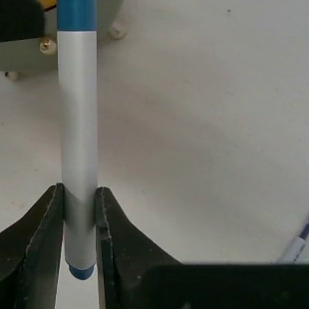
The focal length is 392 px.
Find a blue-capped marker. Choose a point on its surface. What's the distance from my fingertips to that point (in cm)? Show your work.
Where the fingertips would meet: pixel (80, 197), depth: about 14.9 cm
Blue-capped marker: pixel (77, 98), depth: about 12.8 cm
Ahead = object depth - fingertip depth = 12.8 - 14.9 = -2.1 cm
Right of the fingertips: about 0.0 cm
Down from the fingertips: about -3.5 cm
Distance = sqrt(ahead^2 + right^2 + down^2) = sqrt((-2.1)^2 + 0.0^2 + (-3.5)^2) = 4.1 cm
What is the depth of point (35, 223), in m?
0.10
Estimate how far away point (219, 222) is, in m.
0.35
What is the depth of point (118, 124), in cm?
44.1
